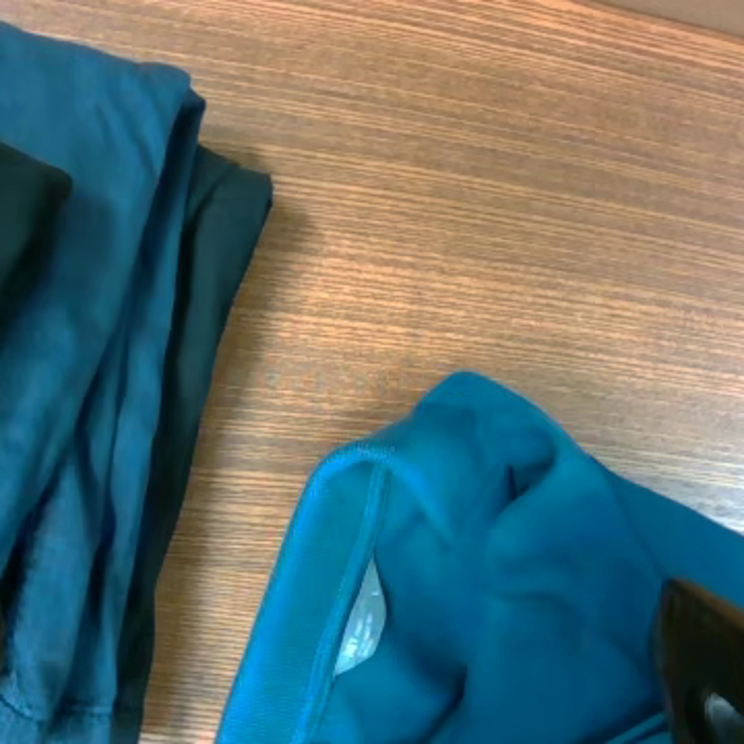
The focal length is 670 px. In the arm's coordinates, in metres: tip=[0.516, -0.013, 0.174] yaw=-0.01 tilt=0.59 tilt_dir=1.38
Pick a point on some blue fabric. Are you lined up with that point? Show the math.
Blue fabric: pixel (530, 548)
Where the gripper would land: (274, 509)
Offset right in the picture ~ 0.101 m
Offset up in the picture ~ -0.013 m
Picture right, in the arm's axes = (cos(yaw), sin(yaw)) = (cos(-0.01), sin(-0.01)) = (1.000, -0.010)
Picture up, in the arm's axes = (-sin(yaw), cos(yaw)) = (0.010, 1.000)
Move = offset right * picture right + offset up * picture up = 0.101 * (1.000, -0.010) + (-0.013) * (0.010, 1.000) = (0.101, -0.014) m
Goal = tip + move = (0.516, -0.013) + (0.101, -0.014) = (0.617, -0.027) m
Distance to move = sqrt(0.101**2 + (-0.014)**2) = 0.102 m
Lined up (within 0.02 m)? 0.102 >= 0.02, so no
